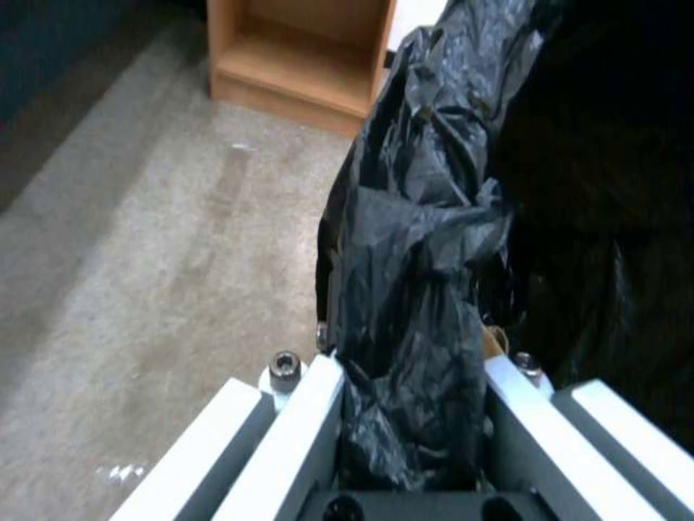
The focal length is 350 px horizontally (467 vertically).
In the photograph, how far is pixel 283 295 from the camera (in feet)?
1.982

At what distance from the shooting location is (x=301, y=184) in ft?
2.513

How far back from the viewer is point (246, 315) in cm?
57.1

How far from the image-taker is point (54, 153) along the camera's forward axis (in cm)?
67.1

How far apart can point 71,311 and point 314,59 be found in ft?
2.278

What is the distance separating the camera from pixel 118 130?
74.1 cm

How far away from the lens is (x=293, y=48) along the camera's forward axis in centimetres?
94.2

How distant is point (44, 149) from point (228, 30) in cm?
42.6

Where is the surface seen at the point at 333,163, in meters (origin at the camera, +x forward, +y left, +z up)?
(0.820, 0.026, 0.163)

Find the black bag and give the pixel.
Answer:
[426,239]

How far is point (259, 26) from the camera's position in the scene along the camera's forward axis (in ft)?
3.198

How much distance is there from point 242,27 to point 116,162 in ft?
1.481

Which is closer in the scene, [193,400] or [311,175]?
[193,400]

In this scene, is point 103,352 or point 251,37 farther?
point 251,37

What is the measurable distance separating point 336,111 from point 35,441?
709 millimetres

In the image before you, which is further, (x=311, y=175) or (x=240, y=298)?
(x=311, y=175)

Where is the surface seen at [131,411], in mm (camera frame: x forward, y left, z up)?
(460, 278, -150)

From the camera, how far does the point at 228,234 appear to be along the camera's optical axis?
25.66 inches
